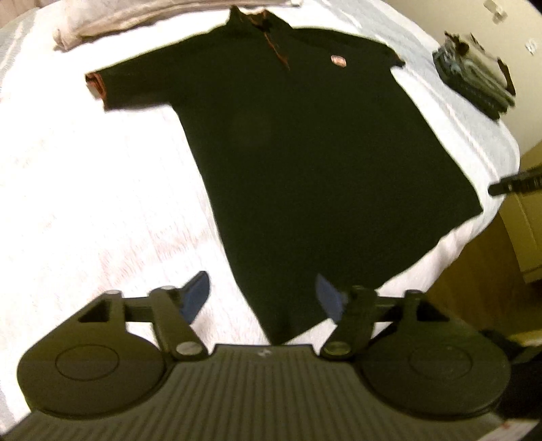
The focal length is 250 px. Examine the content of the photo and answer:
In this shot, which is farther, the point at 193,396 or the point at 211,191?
the point at 211,191

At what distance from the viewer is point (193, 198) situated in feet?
1.02

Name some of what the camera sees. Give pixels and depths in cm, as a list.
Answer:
- black polo shirt [305,163]: 36.0 cm
- white bedspread [101,203]: 28.4 cm

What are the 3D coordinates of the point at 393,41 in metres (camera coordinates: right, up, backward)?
(0.432, 0.639, -0.647)

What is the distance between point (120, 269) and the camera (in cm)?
26.0

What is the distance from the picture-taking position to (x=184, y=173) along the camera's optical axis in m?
0.32

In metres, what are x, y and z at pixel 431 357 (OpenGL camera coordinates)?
(0.044, -0.036, -0.052)

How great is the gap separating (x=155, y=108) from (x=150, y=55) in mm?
171

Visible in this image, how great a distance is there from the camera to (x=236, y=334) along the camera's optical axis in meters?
0.27

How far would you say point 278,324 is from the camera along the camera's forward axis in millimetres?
280

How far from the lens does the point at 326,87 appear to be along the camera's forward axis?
441 millimetres

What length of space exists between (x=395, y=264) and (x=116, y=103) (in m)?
0.51

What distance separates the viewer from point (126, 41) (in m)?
0.42

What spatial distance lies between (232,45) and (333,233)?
0.44m

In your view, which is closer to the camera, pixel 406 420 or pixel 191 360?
pixel 406 420

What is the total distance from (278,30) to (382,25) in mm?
539

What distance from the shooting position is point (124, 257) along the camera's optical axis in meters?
0.27

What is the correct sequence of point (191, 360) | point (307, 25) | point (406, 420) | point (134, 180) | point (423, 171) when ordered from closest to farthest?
point (406, 420) → point (191, 360) → point (134, 180) → point (423, 171) → point (307, 25)
